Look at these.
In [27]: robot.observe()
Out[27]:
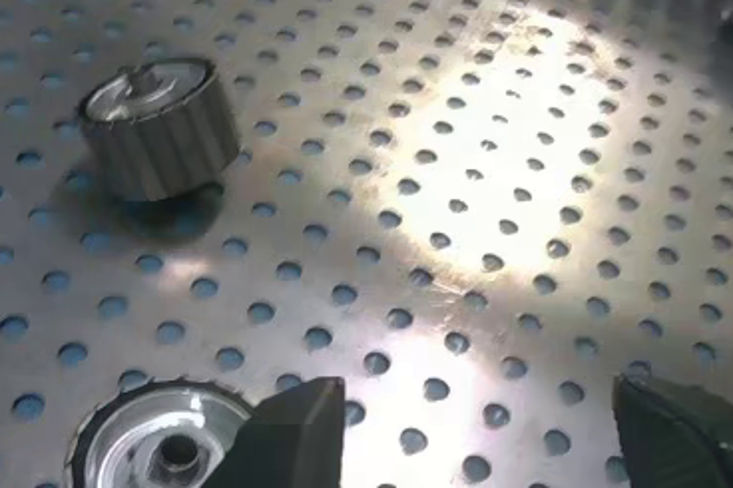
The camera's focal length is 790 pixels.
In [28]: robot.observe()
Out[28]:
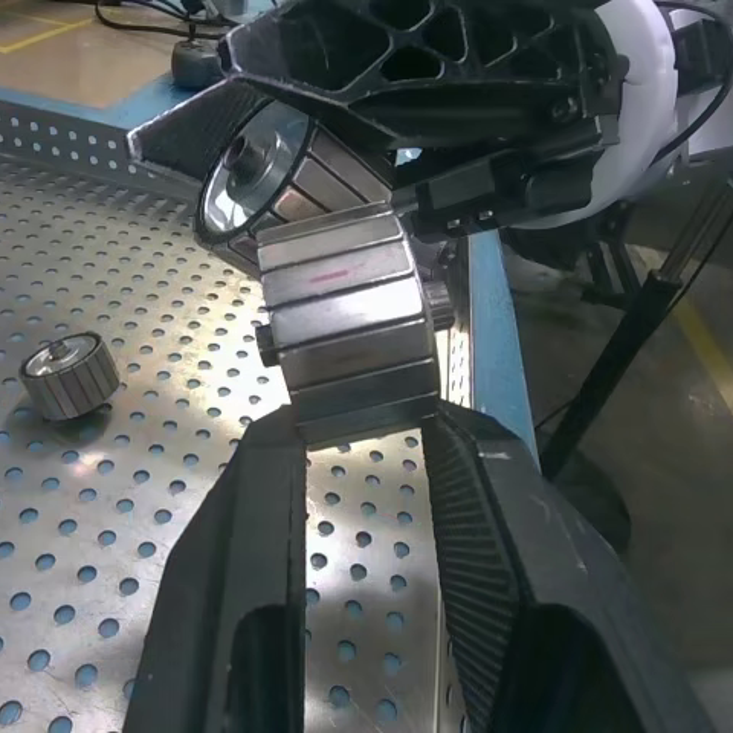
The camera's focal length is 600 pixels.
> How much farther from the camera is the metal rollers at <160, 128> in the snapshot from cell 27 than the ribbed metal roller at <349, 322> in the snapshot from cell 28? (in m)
0.076 m
